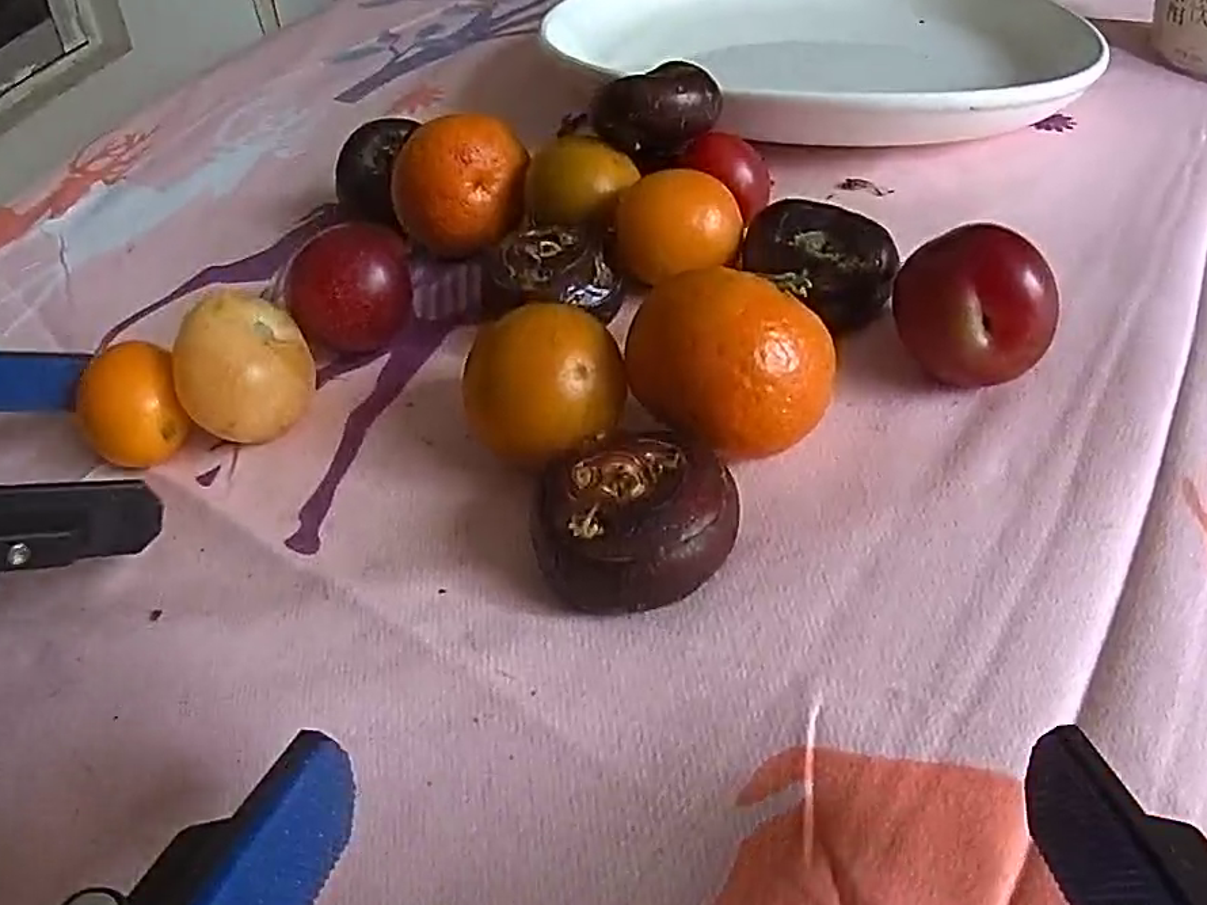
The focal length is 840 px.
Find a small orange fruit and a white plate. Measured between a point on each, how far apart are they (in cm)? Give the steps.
Small orange fruit: pixel (728, 357), depth ≈ 16.4 cm
White plate: pixel (826, 50), depth ≈ 35.9 cm
Gap in the image plane ≈ 19.8 cm
Depth gap = 35.9 − 16.4 = 19.5 cm
Straight-line distance = √(gap in the image plane² + depth gap²) = √(19.8² + 19.5²) = 27.8 cm
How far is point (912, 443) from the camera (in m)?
0.19
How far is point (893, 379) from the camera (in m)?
0.21
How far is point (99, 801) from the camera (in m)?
0.13
